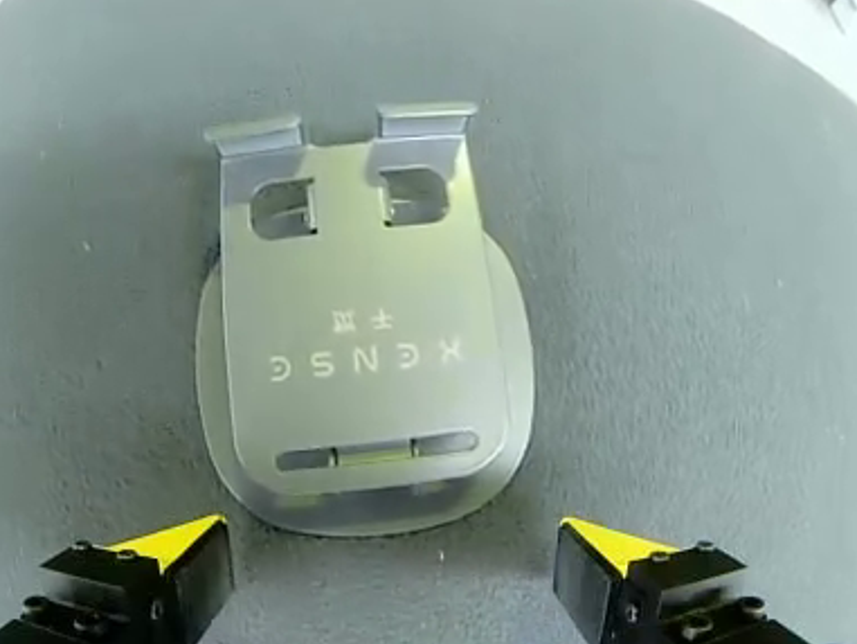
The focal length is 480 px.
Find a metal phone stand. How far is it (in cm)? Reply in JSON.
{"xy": [363, 332], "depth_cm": 9.8}
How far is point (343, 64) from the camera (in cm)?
12.3
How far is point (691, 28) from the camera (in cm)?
13.3
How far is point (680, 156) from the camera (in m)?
0.126
